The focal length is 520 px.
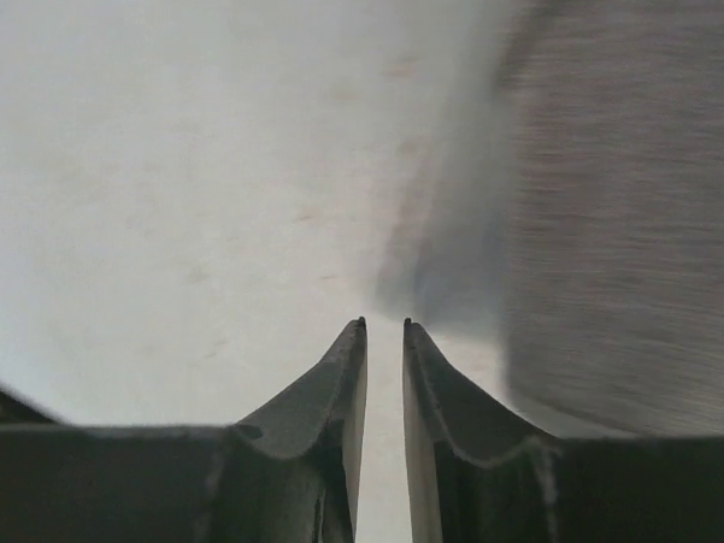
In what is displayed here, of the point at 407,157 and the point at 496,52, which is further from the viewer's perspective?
the point at 407,157

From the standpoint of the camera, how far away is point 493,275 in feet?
0.445

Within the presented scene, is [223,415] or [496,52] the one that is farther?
[223,415]

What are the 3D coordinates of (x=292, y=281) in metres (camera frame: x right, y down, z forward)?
(-0.022, 0.003, 0.169)

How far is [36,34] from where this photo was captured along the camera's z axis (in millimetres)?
166

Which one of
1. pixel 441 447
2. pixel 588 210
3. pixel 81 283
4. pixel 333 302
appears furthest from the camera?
pixel 81 283

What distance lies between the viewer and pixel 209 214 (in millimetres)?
171

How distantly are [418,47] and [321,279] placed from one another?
75 millimetres

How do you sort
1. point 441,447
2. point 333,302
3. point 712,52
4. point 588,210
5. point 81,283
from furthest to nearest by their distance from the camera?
point 81,283 → point 333,302 → point 588,210 → point 712,52 → point 441,447

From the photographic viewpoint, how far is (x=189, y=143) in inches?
6.30

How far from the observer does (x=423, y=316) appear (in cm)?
15.2

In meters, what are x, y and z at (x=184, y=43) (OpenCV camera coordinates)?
(-0.048, -0.062, 0.144)

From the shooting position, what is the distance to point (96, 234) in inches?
7.94

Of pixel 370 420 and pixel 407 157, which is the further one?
pixel 370 420

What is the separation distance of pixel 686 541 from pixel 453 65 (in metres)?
0.107

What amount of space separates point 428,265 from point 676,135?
0.067 m

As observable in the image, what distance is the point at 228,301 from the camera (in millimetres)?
187

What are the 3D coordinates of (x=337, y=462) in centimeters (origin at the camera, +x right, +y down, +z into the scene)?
(-0.3, 2.5, 6.9)

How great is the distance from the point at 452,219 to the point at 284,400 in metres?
0.067

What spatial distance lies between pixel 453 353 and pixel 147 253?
0.384 ft

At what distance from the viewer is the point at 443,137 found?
0.124 meters

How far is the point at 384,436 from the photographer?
0.185 metres
